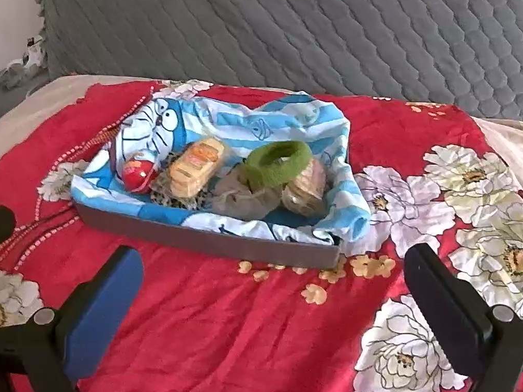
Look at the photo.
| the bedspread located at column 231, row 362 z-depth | 210 mm |
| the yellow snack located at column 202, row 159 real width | 42 mm |
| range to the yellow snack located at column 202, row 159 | 352 mm |
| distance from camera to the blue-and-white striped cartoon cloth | 460 mm |
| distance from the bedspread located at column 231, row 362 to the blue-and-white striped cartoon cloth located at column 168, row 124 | 350 mm |
